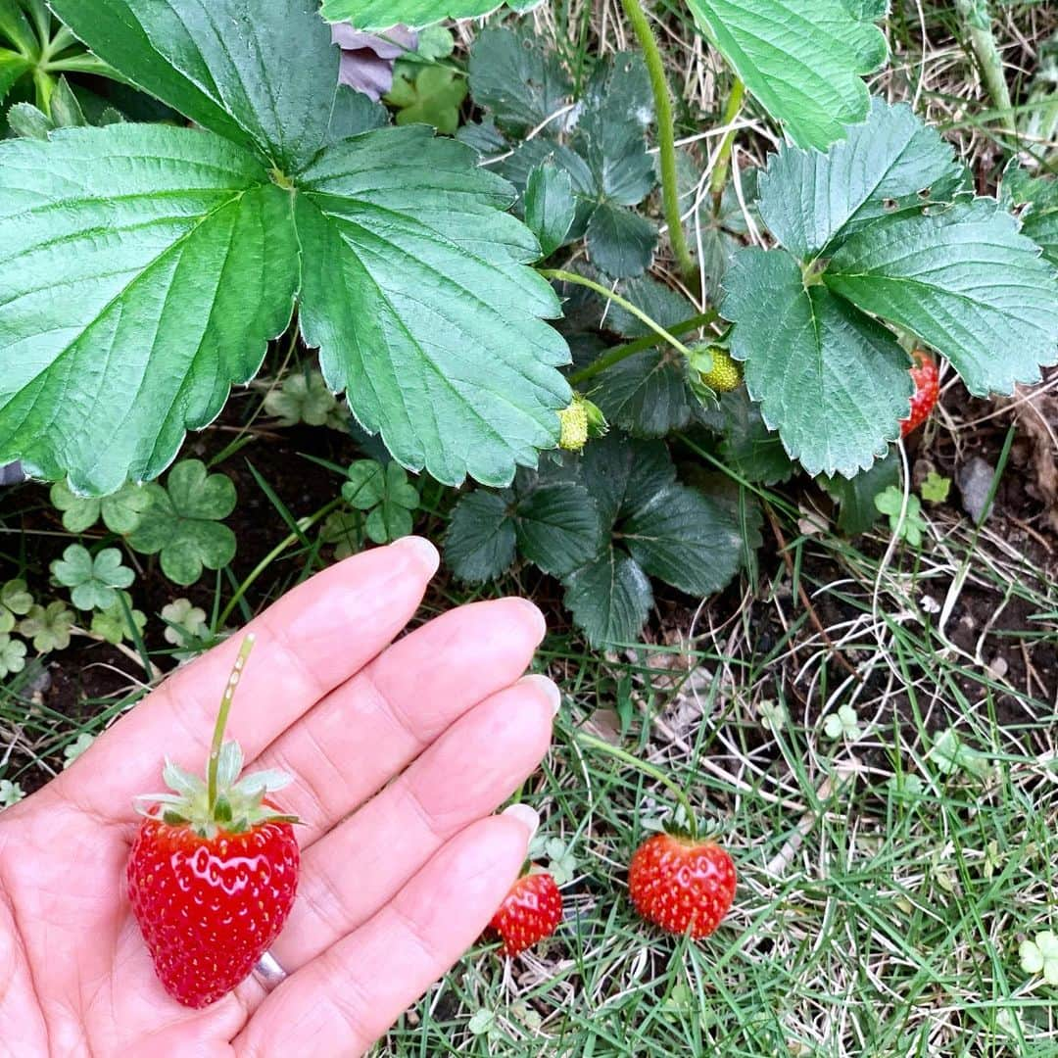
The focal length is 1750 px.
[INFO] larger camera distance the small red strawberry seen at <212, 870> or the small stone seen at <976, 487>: The small stone
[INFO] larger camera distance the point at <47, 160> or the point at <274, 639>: The point at <274, 639>
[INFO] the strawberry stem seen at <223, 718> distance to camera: 11.6 in
